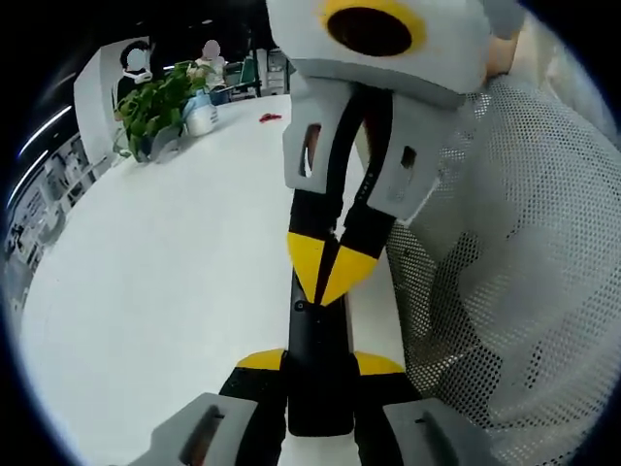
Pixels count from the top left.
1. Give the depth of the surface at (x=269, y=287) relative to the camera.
about 167 mm
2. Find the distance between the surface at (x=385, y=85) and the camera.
about 63 mm
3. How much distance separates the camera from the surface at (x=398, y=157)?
about 81 mm
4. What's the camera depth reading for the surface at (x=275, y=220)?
about 220 mm
